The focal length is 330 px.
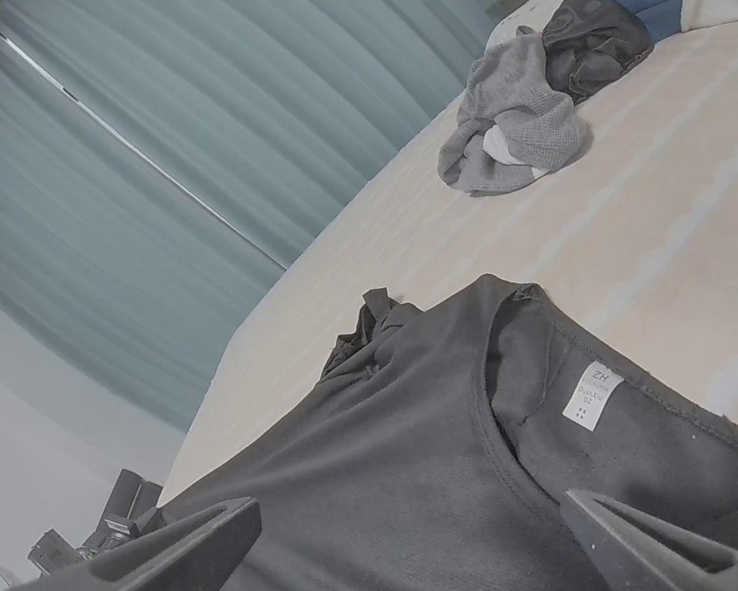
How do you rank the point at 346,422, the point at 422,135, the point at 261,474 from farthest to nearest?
the point at 422,135 > the point at 261,474 > the point at 346,422

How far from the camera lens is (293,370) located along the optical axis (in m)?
0.483

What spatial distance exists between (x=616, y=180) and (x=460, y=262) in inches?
6.02

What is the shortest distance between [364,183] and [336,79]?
1.554ft

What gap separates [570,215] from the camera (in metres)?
0.227

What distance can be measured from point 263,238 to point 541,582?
1.675 meters

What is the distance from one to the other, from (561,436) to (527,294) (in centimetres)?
9.6

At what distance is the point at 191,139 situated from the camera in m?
1.372

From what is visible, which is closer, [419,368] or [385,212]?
[419,368]

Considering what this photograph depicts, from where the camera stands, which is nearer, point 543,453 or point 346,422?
point 543,453

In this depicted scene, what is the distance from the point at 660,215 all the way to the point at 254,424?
1.748 ft

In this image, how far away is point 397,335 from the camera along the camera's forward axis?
0.273 m

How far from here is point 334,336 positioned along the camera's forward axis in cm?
43.6

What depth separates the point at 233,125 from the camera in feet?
4.471

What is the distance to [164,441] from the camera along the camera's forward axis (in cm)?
207.1

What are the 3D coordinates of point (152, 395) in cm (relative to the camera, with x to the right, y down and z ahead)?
(-153.4, 65.3, 204.2)

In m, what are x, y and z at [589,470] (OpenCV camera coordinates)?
(0.094, 0.074, 0.110)

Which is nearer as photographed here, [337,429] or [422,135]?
[337,429]

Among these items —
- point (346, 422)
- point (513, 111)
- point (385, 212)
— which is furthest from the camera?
point (385, 212)

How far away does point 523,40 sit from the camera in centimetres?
31.2

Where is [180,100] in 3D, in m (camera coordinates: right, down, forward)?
(-0.848, -0.882, 1.288)

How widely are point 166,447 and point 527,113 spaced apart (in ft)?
8.871

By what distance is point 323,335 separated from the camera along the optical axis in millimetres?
476
